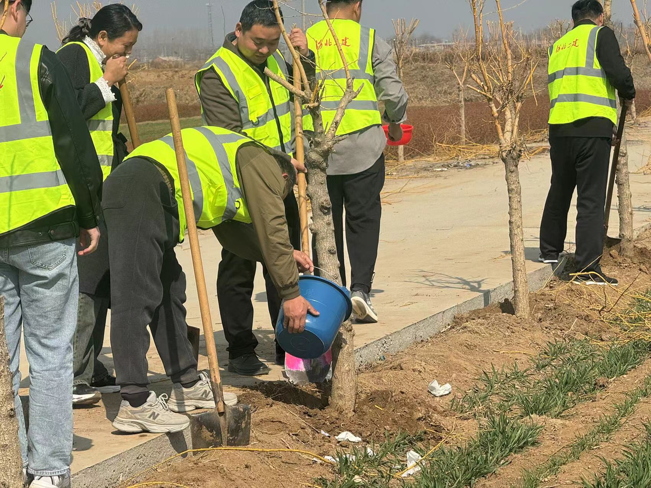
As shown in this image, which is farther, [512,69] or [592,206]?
[592,206]

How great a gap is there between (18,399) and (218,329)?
299cm

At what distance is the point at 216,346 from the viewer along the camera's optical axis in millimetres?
5645

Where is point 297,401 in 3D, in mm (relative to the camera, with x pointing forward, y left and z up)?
(4480, 151, -836)

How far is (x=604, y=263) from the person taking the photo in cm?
773

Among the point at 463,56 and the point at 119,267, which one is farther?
the point at 463,56

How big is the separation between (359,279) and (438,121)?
65.5 feet

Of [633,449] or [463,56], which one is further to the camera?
[463,56]

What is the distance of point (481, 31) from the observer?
550 centimetres

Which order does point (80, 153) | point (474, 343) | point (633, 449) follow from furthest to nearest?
point (474, 343) → point (633, 449) → point (80, 153)

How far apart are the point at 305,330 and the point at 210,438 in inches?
25.2

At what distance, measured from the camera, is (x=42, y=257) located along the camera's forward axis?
305 cm

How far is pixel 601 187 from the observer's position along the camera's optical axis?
7.02 meters

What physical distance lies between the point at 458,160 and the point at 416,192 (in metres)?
4.38

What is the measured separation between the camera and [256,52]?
4648 mm

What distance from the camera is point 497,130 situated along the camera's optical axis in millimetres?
5770

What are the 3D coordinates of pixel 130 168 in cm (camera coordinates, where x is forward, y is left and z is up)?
(371, 86, 33)

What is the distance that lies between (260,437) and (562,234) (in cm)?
444

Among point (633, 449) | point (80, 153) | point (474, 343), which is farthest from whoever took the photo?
point (474, 343)

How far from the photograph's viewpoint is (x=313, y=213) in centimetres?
427

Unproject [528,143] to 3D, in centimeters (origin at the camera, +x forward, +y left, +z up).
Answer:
(2038, -491, 242)

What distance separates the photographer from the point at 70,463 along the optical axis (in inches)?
130

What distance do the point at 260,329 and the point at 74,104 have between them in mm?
3171
